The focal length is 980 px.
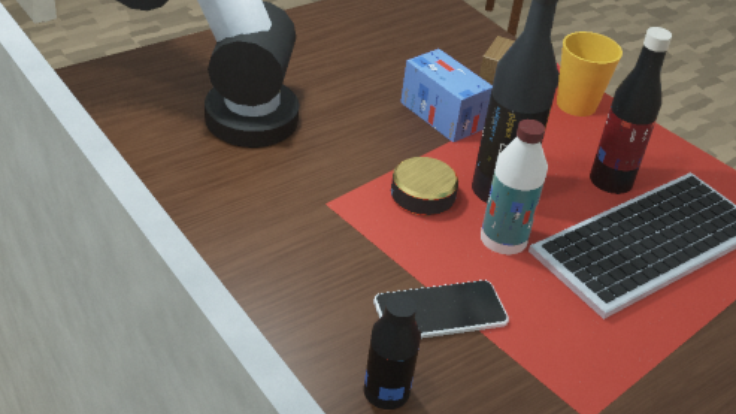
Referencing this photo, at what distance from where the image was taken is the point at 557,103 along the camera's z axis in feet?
4.810

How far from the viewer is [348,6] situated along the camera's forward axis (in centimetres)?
163.2

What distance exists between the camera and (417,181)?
4.068ft

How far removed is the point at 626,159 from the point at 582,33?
25.0 cm

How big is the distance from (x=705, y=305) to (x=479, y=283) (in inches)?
10.77

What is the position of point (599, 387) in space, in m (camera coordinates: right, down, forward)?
(0.250, 0.195, 1.058)

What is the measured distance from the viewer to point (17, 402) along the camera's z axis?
1.280 meters

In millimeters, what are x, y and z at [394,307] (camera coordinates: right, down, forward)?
(26, 96, 941)

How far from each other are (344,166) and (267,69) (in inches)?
6.56

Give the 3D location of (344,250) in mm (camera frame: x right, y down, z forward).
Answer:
(-29, 52, 1183)

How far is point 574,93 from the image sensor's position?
4.668 ft

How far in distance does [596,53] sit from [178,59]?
0.624 meters

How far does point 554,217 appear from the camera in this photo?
4.158ft

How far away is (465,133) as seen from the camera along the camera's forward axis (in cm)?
137.4

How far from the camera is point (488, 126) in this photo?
121.8 cm

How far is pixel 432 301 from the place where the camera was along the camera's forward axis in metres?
1.121
